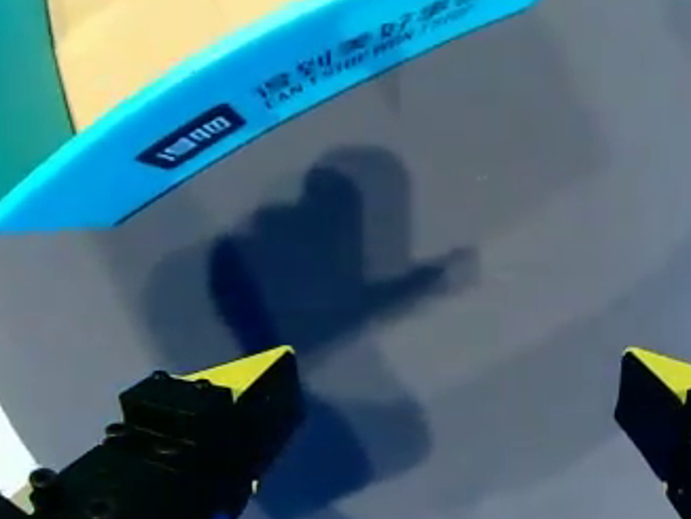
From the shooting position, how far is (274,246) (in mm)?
304

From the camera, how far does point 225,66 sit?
0.545ft

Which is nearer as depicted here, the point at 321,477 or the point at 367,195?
the point at 367,195

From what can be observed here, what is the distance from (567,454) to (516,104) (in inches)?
11.61

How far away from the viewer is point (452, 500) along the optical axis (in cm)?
32.9

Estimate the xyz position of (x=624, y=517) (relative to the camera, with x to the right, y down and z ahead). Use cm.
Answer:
(25.4, 28.2, 33.9)

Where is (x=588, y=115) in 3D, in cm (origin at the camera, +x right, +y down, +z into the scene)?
(18.4, -10.9, 29.4)

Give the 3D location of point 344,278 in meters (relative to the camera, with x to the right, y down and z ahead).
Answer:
(-0.001, 0.013, 0.307)

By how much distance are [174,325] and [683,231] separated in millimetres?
418

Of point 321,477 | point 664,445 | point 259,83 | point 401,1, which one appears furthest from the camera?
point 321,477

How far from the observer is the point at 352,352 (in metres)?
0.313

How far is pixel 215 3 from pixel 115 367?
27.9 cm

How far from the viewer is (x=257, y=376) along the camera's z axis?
0.347ft

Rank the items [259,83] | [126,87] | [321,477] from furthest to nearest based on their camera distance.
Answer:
[321,477], [126,87], [259,83]

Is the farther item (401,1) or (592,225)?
(592,225)

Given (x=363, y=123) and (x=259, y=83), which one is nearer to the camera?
(x=259, y=83)

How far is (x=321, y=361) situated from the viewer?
0.313 meters

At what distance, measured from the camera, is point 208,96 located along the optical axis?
0.185m

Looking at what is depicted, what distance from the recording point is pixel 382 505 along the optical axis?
329 millimetres

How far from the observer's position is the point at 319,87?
25.6cm

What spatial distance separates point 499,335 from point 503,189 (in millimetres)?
108

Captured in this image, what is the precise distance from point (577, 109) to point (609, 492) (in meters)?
0.357

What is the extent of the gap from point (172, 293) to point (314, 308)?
0.341 feet
